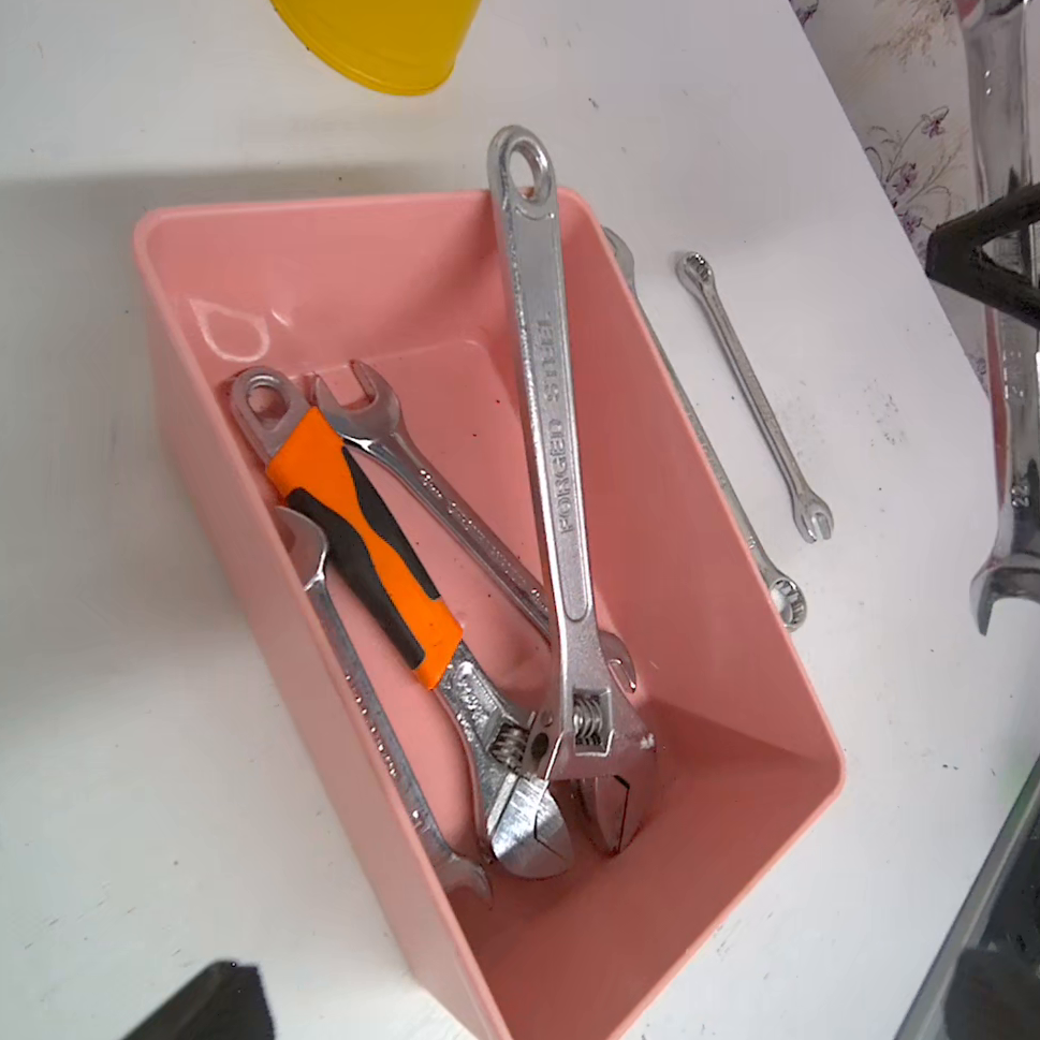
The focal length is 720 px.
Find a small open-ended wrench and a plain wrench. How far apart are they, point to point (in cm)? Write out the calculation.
Small open-ended wrench: pixel (465, 868), depth ≈ 25.4 cm
Plain wrench: pixel (693, 269), depth ≈ 42.8 cm
Gap across the image ≈ 28.5 cm
Depth gap = 42.8 − 25.4 = 17.4 cm
Straight-line distance = √(gap across the image² + depth gap²) = √(28.5² + 17.4²) = 33.4 cm
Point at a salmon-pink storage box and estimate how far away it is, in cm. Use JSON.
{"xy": [293, 287], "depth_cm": 23.5}
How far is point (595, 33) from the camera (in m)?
0.433
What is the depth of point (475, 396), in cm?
31.8
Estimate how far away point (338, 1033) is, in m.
0.231
